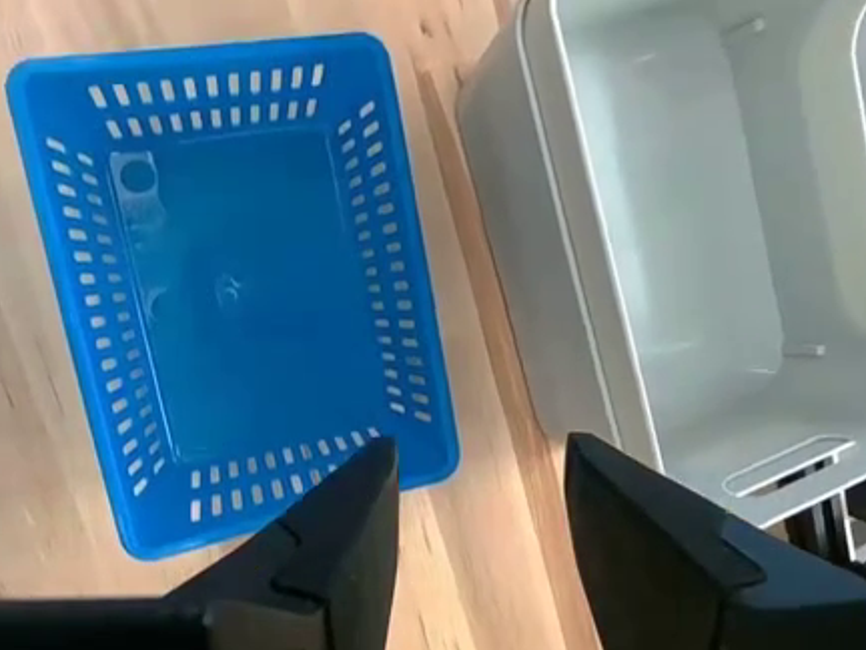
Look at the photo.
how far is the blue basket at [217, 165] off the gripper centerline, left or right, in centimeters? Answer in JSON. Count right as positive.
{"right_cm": -9.2}

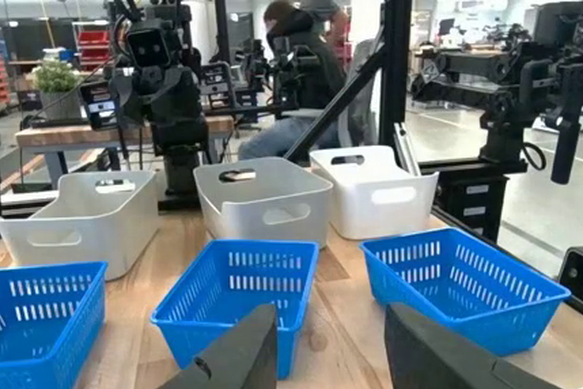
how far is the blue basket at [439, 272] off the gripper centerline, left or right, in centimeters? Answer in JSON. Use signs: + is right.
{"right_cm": 14.1}

